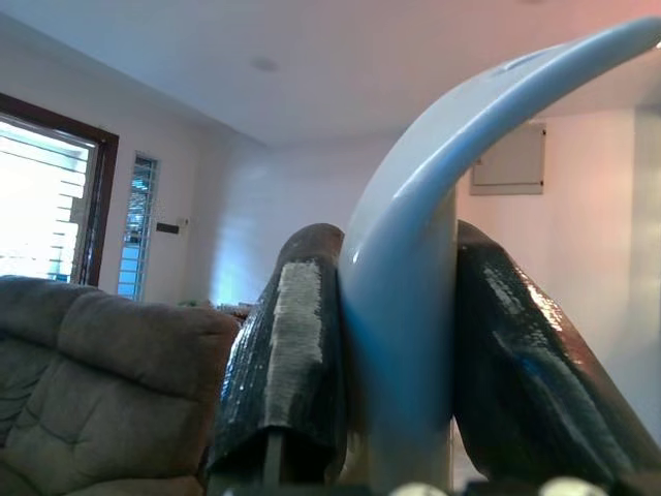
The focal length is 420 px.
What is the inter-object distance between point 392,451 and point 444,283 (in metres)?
0.031

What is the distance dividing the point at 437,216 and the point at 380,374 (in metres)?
0.027

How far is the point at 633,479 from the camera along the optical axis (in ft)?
0.198

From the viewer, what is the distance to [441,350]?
6.7cm

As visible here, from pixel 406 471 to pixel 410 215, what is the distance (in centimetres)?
4.6

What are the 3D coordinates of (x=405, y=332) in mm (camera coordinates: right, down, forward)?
(11, 14, 65)

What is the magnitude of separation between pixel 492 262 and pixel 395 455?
0.121 feet

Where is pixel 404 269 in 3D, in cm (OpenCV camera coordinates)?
(1.1, 0.4, 6.2)

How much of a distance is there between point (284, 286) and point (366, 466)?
3.6 cm

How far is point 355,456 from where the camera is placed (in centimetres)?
7.3

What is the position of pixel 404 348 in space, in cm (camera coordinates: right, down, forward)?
(1.1, 1.7, 6.6)

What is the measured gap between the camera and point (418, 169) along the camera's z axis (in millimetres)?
59

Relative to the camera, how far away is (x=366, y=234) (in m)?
0.064

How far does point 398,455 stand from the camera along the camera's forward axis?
0.235ft

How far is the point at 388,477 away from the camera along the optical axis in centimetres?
7.3

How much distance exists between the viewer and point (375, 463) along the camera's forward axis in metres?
0.073

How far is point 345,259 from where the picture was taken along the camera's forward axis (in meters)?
0.067
